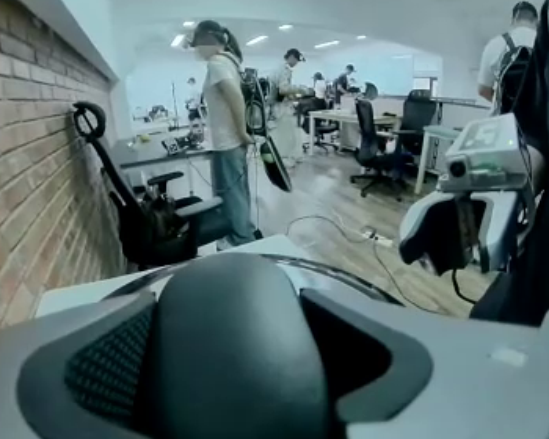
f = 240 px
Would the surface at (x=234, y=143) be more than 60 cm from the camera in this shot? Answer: Yes.
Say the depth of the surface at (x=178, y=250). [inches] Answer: 43 in.
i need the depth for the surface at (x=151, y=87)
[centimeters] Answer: 388 cm.
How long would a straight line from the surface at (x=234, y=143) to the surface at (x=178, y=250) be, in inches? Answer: 27 in.
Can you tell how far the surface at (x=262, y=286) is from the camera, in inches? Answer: 4 in.
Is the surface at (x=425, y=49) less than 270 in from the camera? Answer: Yes.
